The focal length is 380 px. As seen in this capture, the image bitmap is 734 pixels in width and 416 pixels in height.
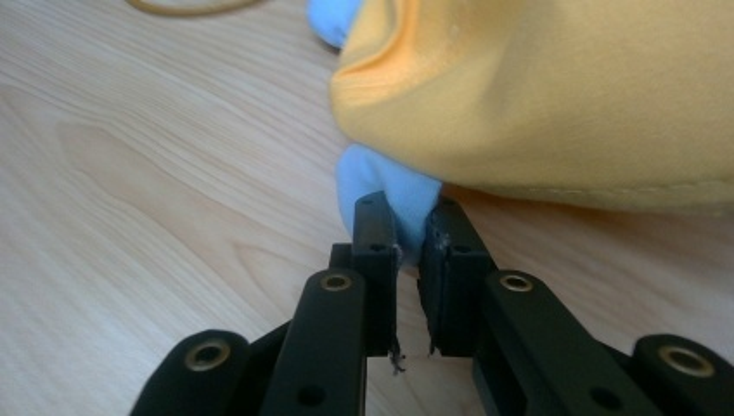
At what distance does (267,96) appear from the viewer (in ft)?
0.61

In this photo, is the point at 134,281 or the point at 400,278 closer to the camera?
the point at 400,278

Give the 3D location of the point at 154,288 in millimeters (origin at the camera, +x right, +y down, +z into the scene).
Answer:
(-81, 31, 143)

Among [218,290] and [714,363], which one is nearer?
[714,363]

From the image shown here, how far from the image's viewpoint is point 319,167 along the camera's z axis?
0.16 m

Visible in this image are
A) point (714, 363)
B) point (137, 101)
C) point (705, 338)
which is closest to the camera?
point (714, 363)

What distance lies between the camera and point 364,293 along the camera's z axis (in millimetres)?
69

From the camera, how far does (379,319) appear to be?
0.08 metres

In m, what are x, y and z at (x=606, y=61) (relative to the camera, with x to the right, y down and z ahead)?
(0.052, -0.032, 0.081)

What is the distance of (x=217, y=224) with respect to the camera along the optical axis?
15.4 centimetres

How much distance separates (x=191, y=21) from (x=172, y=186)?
11.8cm

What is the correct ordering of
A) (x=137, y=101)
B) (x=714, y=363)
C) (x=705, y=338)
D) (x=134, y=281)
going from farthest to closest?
(x=137, y=101), (x=134, y=281), (x=705, y=338), (x=714, y=363)

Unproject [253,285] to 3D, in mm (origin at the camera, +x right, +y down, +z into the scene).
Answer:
(-42, 29, 140)

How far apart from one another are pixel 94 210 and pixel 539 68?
7.10 inches

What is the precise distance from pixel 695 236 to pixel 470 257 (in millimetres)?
110

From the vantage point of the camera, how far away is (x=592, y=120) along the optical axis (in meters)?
0.09

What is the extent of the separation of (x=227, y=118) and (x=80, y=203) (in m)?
0.07

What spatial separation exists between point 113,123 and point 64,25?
10.6 cm

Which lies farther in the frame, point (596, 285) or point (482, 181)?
point (596, 285)

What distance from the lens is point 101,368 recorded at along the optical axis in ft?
0.43

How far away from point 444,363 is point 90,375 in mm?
122

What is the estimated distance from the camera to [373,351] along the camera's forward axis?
8.3 centimetres

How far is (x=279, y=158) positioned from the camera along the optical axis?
0.17 meters
